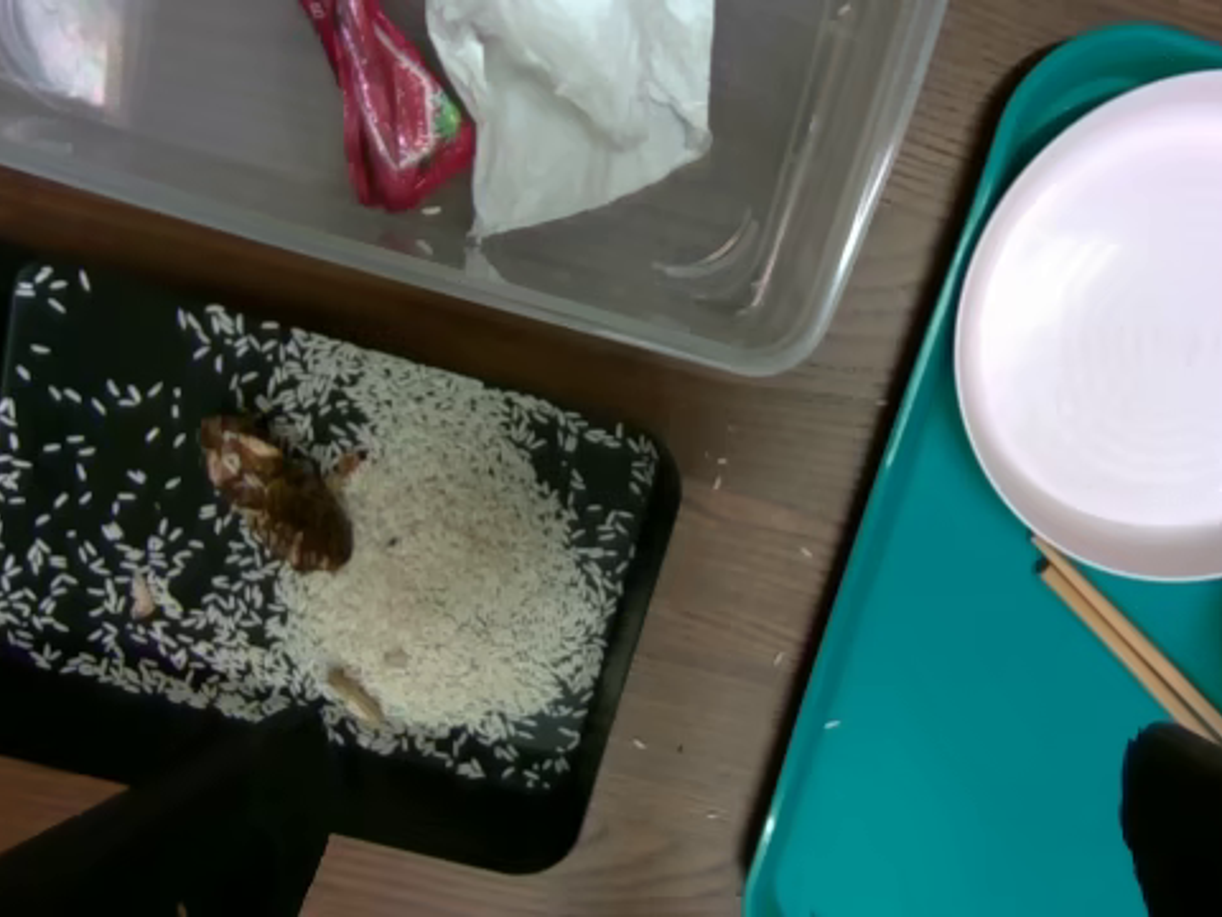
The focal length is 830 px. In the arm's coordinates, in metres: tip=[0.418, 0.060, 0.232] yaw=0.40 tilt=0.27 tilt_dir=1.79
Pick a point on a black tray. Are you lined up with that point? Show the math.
Black tray: pixel (19, 689)
Going straight down, the gripper lands at: (702, 432)
Offset right in the image ≈ -0.278 m
Offset up in the image ≈ -0.108 m
Image right, in the arm's axes = (cos(yaw), sin(yaw)) = (cos(0.40), sin(0.40)) = (0.921, 0.389)
Image up, in the arm's axes = (-sin(yaw), cos(yaw)) = (-0.389, 0.921)
Move = offset right · image right + offset up · image up = -0.278 · (0.921, 0.389) + (-0.108) · (-0.389, 0.921) = (-0.214, -0.208) m
New position = tip + move = (0.418, 0.060) + (-0.214, -0.208) = (0.204, -0.148) m
Length of the move = √((-0.214)² + (-0.208)²) = 0.298 m
Lined up (within 0.02 m)? 0.298 ≥ 0.02, so no
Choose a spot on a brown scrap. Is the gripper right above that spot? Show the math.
Brown scrap: pixel (283, 497)
Going straight down, the gripper lands at: (702, 432)
Offset right in the image ≈ -0.154 m
Offset up in the image ≈ -0.023 m
Image right, in the arm's axes = (cos(yaw), sin(yaw)) = (cos(0.40), sin(0.40)) = (0.921, 0.389)
Image up, in the arm's axes = (-sin(yaw), cos(yaw)) = (-0.389, 0.921)
Move = offset right · image right + offset up · image up = -0.154 · (0.921, 0.389) + (-0.023) · (-0.389, 0.921) = (-0.133, -0.081) m
New position = tip + move = (0.418, 0.060) + (-0.133, -0.081) = (0.285, -0.021) m
Length of the move = √((-0.133)² + (-0.081)²) = 0.156 m
Lined up (within 0.02 m)? 0.156 ≥ 0.02, so no
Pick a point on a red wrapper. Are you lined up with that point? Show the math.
Red wrapper: pixel (385, 115)
Going straight down, the gripper lands at: (702, 432)
Offset right in the image ≈ -0.106 m
Offset up in the image ≈ 0.110 m
Image right, in the arm's axes = (cos(yaw), sin(yaw)) = (cos(0.40), sin(0.40)) = (0.921, 0.389)
Image up, in the arm's axes = (-sin(yaw), cos(yaw)) = (-0.389, 0.921)
Move = offset right · image right + offset up · image up = -0.106 · (0.921, 0.389) + 0.110 · (-0.389, 0.921) = (-0.140, 0.060) m
New position = tip + move = (0.418, 0.060) + (-0.140, 0.060) = (0.278, 0.120) m
Length of the move = √((-0.140)² + 0.060²) = 0.152 m
Lined up (within 0.02 m)? 0.152 ≥ 0.02, so no
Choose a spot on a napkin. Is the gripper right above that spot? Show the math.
Napkin: pixel (574, 103)
Going straight down, the gripper lands at: (702, 432)
Offset right in the image ≈ -0.043 m
Offset up in the image ≈ 0.114 m
Image right, in the arm's axes = (cos(yaw), sin(yaw)) = (cos(0.40), sin(0.40)) = (0.921, 0.389)
Image up, in the arm's axes = (-sin(yaw), cos(yaw)) = (-0.389, 0.921)
Move = offset right · image right + offset up · image up = -0.043 · (0.921, 0.389) + 0.114 · (-0.389, 0.921) = (-0.084, 0.088) m
New position = tip + move = (0.418, 0.060) + (-0.084, 0.088) = (0.334, 0.148) m
Length of the move = √((-0.084)² + 0.088²) = 0.122 m
Lined up (within 0.02 m)? 0.122 ≥ 0.02, so no
